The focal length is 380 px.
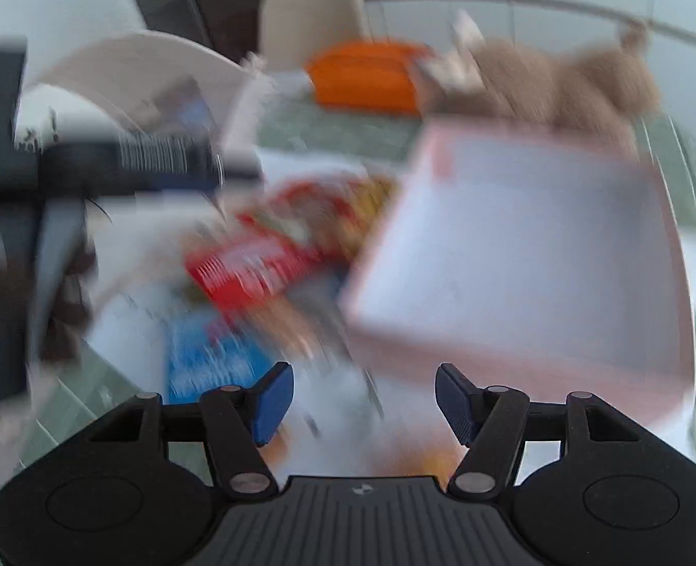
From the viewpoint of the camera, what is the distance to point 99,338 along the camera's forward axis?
305mm

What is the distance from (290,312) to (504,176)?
0.214 m

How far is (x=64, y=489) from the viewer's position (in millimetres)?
44

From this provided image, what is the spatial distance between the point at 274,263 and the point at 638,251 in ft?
0.924

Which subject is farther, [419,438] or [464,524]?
[419,438]

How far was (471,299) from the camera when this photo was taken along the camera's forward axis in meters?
0.254

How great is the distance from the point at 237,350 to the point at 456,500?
0.228m

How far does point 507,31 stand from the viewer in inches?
34.84

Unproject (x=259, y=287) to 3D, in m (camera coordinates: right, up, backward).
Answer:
(-0.058, -0.003, -0.247)

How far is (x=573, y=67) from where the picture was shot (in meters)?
0.283

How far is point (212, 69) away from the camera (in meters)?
0.524

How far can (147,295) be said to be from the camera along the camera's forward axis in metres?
0.332

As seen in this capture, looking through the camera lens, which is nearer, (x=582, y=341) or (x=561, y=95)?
(x=582, y=341)

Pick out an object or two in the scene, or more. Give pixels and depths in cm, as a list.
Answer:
- open pink box [536,262]: 25.9 cm
- red packet [266,253]: 26.8 cm
- blue packet [210,361]: 25.6 cm

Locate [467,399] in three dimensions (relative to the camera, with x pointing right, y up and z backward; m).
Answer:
(0.032, -0.032, -0.098)

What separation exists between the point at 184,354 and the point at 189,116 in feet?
1.153

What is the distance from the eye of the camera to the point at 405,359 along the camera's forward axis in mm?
212

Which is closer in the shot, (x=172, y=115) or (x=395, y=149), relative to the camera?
(x=395, y=149)
